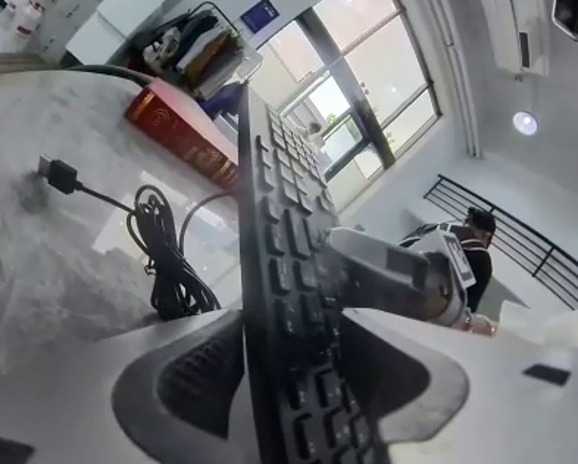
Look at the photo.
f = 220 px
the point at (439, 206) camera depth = 4.4 m.
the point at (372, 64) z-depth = 3.1 m.
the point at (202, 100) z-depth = 2.1 m.
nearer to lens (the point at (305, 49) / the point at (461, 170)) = The point at (305, 49).
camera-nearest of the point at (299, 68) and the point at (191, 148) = The point at (191, 148).
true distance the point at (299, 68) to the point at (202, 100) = 1.7 m.
